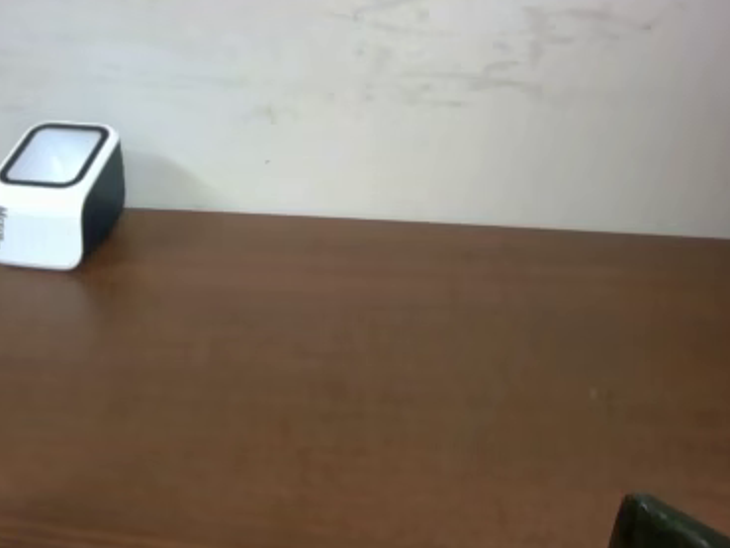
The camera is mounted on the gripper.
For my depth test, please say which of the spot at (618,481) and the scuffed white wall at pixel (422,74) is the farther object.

The scuffed white wall at pixel (422,74)

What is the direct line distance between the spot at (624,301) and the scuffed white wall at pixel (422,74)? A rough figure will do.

25 cm

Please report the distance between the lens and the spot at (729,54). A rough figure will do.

57 cm

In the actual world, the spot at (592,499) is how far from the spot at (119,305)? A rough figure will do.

33 cm

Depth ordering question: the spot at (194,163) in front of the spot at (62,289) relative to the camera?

No

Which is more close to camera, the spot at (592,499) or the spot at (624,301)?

The spot at (592,499)

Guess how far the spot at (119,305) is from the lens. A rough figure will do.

46 cm

